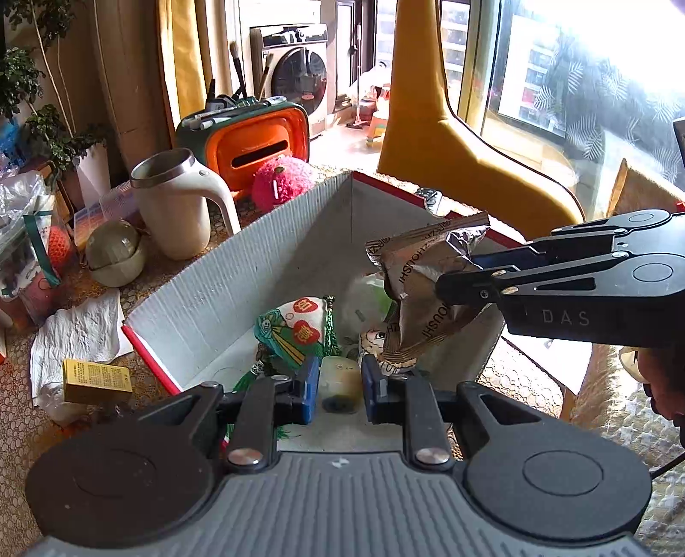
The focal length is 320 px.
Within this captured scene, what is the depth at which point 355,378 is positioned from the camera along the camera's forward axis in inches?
5.51

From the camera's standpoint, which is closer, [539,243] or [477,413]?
[477,413]

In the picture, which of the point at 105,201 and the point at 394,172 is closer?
the point at 105,201

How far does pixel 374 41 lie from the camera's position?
215.1 centimetres

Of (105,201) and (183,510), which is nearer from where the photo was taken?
(183,510)

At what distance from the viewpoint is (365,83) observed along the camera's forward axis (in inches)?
88.19

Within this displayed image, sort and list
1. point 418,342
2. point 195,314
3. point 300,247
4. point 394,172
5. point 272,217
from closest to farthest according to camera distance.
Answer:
point 418,342, point 195,314, point 272,217, point 300,247, point 394,172

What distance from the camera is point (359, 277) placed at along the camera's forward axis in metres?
0.310

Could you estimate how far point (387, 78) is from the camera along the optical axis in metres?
2.210

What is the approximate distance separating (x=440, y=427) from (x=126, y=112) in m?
1.773

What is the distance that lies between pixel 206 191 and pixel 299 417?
31.9cm

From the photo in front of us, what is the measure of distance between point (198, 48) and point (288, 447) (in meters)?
1.593

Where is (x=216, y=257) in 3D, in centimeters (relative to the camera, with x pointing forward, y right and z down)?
(25.1, -10.1, -2.3)

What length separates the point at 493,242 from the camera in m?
0.275

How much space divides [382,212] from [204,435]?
1.020 ft

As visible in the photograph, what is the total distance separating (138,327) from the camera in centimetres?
20.8

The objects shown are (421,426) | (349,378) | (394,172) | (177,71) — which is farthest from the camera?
(177,71)

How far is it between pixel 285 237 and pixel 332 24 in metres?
2.294

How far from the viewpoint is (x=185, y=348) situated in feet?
0.849

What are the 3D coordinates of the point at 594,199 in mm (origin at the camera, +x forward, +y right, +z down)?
(894, 970, -326)

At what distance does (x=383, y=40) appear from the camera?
213.1 centimetres

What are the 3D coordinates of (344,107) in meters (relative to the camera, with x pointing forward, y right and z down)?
(2.334, 0.045, -1.445)

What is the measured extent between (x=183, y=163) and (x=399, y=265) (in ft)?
0.920
